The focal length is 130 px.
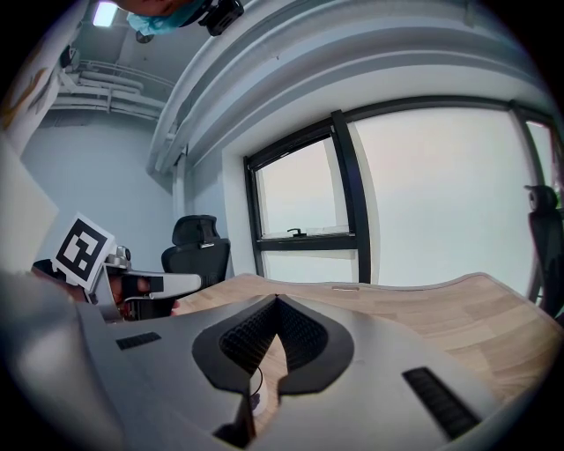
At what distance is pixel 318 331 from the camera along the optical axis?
0.06 m

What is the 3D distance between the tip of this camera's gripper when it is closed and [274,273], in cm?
111.2

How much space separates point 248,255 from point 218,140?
43.70 inches

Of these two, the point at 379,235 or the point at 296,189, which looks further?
the point at 296,189

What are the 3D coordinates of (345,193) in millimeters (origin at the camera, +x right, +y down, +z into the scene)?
(388, -205, 765)

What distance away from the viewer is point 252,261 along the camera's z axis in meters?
1.14

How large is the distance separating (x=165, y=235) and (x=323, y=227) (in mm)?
1691

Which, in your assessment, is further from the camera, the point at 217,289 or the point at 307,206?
the point at 307,206

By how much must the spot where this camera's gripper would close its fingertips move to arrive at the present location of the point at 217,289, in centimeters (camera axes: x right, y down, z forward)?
(-34.0, 28.4, 52.7)

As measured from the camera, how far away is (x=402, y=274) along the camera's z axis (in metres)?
0.64

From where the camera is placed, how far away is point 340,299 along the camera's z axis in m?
0.43

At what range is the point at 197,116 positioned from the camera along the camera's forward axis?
28.21 inches

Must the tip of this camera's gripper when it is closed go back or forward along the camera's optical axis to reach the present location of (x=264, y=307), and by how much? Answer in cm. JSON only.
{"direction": "back", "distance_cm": 1.9}

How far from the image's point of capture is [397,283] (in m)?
0.65

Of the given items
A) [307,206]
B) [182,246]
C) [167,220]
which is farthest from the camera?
[167,220]

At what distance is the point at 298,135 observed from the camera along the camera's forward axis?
35.21 inches

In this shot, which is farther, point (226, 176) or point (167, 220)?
point (167, 220)

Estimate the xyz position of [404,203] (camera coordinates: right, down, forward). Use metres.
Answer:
(0.716, -0.138, 0.616)

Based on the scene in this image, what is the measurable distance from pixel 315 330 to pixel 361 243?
0.77 meters

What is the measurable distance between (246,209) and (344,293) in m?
0.98

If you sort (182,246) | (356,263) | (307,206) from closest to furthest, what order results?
(182,246) → (356,263) → (307,206)

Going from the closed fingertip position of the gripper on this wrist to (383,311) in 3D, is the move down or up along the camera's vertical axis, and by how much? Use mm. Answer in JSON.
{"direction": "down", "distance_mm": 202}

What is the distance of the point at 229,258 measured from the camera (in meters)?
0.97

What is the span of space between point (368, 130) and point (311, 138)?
39.6cm

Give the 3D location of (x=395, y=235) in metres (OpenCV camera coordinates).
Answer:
(0.679, 0.055, 0.659)

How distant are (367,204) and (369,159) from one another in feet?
1.00

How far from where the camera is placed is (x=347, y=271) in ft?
2.69
